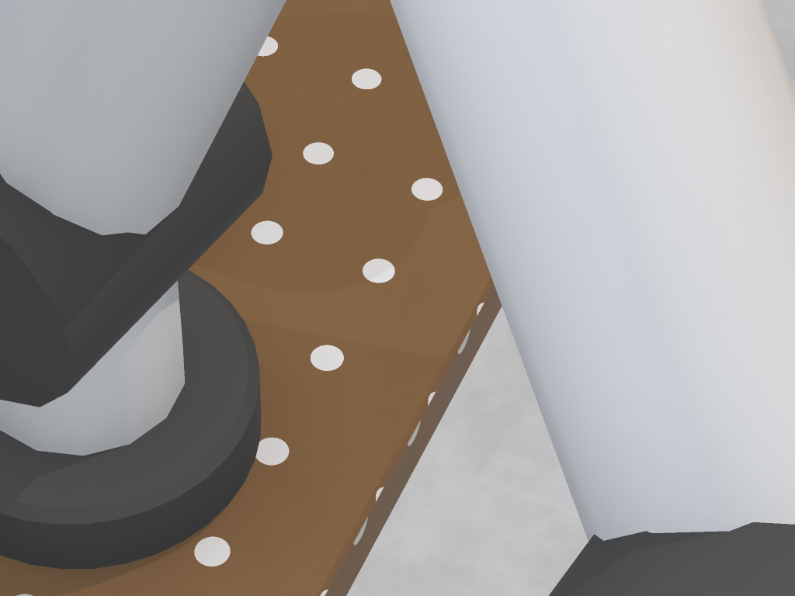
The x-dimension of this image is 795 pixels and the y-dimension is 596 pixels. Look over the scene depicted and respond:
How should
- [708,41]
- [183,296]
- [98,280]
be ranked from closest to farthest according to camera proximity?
[708,41]
[98,280]
[183,296]

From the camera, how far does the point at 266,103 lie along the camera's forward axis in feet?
3.086

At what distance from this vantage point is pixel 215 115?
2.121 feet

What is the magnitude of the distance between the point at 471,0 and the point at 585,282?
6.1 centimetres

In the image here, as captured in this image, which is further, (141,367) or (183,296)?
(183,296)

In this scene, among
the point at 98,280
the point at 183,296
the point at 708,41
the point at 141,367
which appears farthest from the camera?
the point at 183,296

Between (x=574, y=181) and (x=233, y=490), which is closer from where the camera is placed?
(x=574, y=181)

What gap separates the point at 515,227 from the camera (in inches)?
18.20

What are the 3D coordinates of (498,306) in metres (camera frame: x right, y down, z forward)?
(0.040, 0.004, 0.901)

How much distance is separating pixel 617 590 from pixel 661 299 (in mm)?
60

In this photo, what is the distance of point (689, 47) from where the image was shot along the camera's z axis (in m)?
0.447

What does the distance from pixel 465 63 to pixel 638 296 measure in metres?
0.059

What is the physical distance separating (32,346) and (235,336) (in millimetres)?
131

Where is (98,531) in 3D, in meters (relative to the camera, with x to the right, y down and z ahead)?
(-0.102, 0.080, 0.766)

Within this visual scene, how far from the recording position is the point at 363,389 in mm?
842

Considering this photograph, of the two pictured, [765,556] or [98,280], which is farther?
[98,280]

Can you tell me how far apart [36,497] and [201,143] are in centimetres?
16.7

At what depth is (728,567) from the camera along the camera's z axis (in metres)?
0.448

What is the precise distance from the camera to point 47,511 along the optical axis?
76.1 cm

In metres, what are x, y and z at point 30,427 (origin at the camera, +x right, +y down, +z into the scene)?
(-0.125, 0.044, 0.767)

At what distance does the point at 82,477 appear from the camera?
0.770 metres

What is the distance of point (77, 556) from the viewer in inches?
30.56

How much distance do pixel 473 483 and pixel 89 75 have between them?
3.583ft
